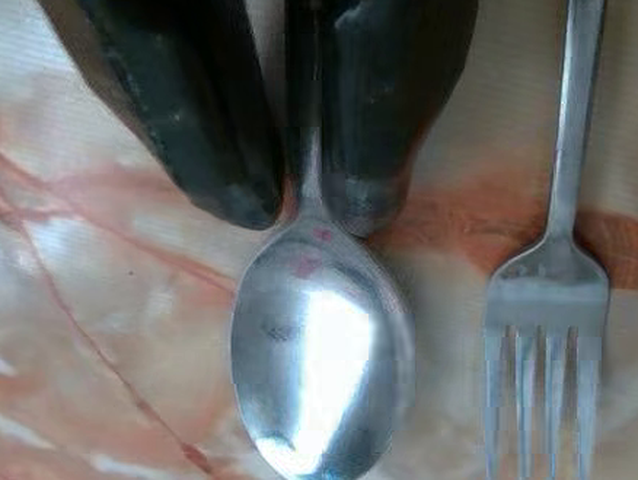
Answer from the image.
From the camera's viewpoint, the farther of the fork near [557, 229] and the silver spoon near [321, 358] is the silver spoon.
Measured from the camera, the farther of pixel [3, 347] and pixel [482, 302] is pixel [3, 347].
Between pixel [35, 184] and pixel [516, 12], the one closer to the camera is pixel [516, 12].
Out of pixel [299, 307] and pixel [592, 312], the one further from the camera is pixel [299, 307].
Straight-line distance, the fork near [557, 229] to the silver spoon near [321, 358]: 0.057m.
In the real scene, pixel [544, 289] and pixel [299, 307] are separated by 0.049m, point to point.
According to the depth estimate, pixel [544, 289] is 0.101m from the camera.
